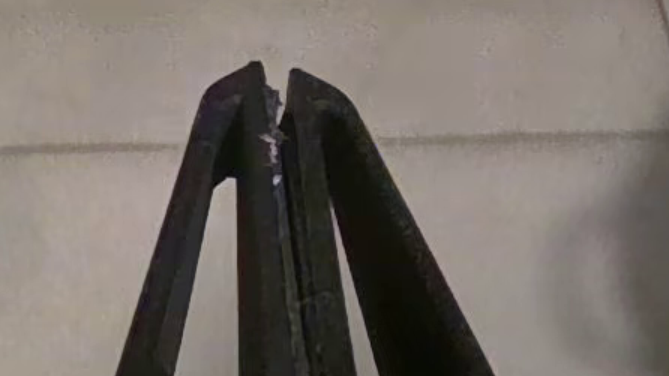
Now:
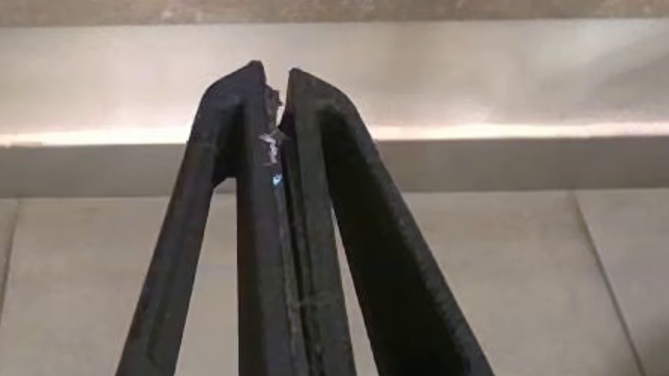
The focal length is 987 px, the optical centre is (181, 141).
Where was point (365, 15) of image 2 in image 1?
out of view
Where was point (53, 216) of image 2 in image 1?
out of view
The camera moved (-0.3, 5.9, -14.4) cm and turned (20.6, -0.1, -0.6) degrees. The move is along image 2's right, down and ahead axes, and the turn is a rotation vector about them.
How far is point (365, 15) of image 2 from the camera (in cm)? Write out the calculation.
In image 1: out of view, so can't triangulate
Depth by eye: about 89.1 cm
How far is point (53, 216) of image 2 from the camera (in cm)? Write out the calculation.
In image 1: out of view, so can't triangulate
Depth by eye: about 105.0 cm
